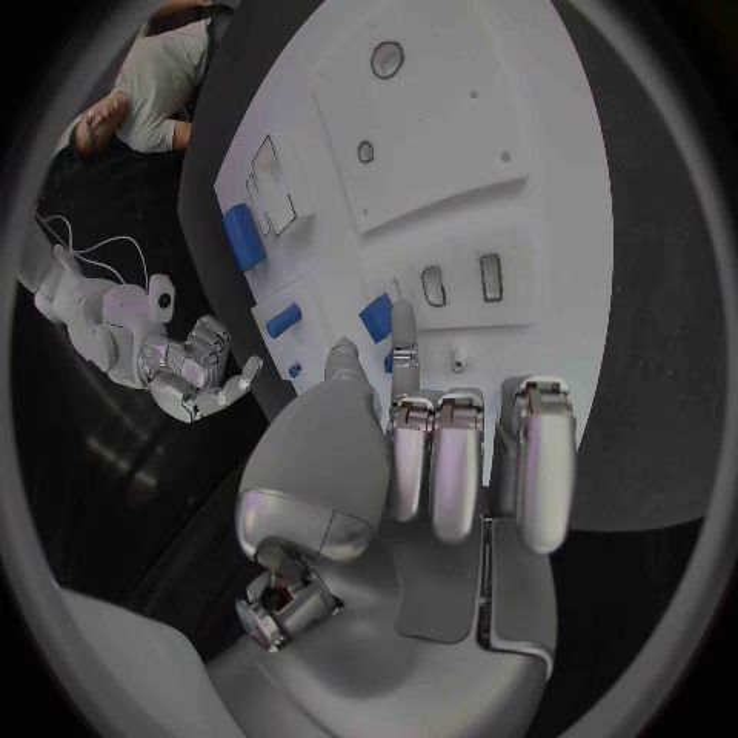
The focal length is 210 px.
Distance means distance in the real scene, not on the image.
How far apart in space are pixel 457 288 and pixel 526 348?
0.05 m

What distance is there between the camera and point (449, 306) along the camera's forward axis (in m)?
0.12

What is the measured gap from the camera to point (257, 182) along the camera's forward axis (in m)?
0.14

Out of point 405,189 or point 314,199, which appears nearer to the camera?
point 405,189

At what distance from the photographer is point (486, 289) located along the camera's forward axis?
3.88 inches

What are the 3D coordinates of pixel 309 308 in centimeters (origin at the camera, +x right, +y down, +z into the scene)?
(-5.5, -4.4, 18.2)

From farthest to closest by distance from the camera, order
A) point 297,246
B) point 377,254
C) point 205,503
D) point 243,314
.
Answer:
point 205,503, point 243,314, point 297,246, point 377,254

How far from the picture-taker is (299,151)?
0.396 feet

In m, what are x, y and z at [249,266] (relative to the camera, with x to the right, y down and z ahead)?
(-0.128, -0.087, 0.191)

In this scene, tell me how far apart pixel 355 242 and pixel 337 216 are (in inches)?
0.86

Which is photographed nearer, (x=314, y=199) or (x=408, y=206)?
(x=408, y=206)

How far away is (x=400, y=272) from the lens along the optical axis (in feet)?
0.41

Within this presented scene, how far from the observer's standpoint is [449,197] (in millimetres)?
86

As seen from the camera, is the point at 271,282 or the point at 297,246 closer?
the point at 297,246

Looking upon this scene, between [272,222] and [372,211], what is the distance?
0.310 ft

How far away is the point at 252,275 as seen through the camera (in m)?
0.23

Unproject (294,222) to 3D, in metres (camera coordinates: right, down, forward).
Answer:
(-0.057, -0.089, 0.138)

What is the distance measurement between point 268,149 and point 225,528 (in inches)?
34.42

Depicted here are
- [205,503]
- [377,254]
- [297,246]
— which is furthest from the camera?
[205,503]

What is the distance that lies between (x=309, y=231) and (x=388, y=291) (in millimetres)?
82

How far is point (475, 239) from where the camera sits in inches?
3.54

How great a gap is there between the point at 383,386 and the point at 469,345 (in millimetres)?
90

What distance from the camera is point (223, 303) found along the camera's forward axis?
1.206 ft
